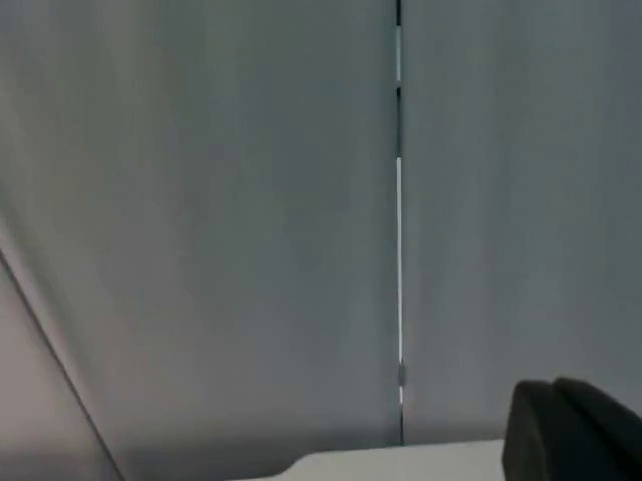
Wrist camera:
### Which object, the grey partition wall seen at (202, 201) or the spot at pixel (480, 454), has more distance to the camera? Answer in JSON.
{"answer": "spot at pixel (480, 454)"}

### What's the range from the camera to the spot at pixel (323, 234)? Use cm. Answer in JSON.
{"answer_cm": 63.6}

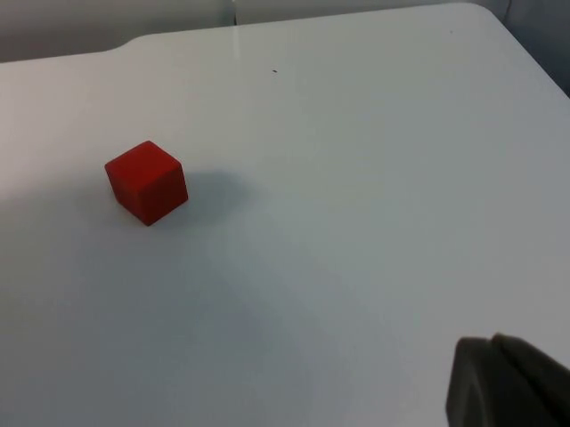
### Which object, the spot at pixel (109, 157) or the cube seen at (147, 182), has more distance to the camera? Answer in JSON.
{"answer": "spot at pixel (109, 157)"}

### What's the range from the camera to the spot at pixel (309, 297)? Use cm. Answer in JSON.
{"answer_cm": 45.5}

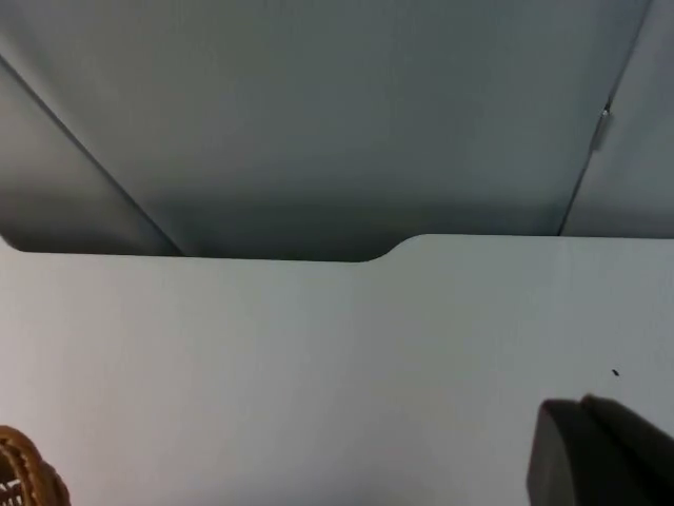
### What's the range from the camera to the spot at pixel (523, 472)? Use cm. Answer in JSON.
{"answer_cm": 48.3}

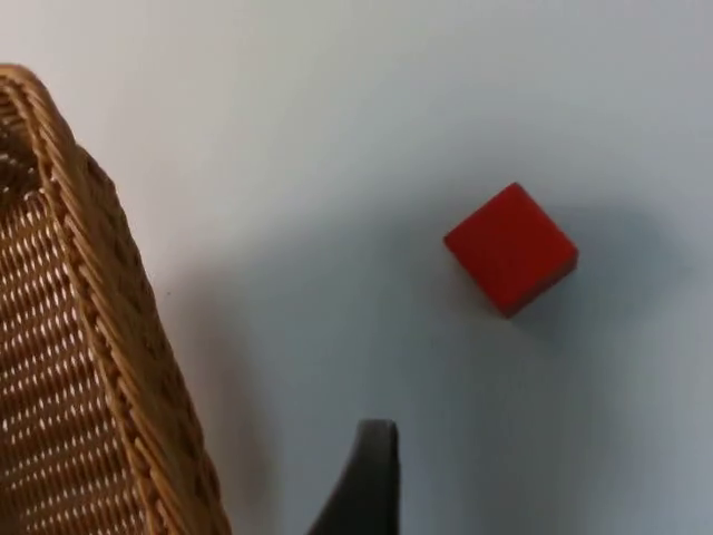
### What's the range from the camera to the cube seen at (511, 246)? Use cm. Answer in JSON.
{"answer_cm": 34.1}

